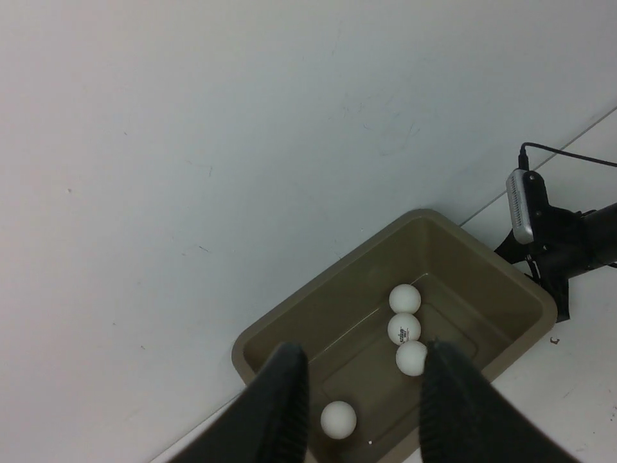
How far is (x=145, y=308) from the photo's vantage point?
0.562 m

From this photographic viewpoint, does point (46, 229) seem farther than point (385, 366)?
No

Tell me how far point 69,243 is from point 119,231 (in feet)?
0.126

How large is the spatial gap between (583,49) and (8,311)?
0.720m

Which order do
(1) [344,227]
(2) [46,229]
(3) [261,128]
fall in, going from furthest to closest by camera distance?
(1) [344,227]
(3) [261,128]
(2) [46,229]

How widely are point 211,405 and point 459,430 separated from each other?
2.159ft

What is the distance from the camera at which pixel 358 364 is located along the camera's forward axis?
69.5 cm

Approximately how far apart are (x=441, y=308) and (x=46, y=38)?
520mm

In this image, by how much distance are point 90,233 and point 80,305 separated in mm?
73

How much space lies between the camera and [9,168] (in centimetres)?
42.5

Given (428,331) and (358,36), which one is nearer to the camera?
(358,36)

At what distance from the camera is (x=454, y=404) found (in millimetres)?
88

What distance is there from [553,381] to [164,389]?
428mm

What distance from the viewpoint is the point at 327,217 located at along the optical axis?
0.635 metres

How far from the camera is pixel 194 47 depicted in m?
0.448

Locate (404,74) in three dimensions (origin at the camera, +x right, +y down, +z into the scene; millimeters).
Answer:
(97, -159, 583)

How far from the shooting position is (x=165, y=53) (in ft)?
1.439

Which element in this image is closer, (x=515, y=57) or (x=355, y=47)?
(x=355, y=47)

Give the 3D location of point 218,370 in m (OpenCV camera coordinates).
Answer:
(-0.102, 0.159, 0.674)

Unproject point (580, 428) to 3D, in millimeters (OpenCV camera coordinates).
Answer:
(286, 208, 593)

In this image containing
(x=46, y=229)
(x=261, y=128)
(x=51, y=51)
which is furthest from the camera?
(x=261, y=128)

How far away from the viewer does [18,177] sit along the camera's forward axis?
0.432 metres

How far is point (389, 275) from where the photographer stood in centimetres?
72.3
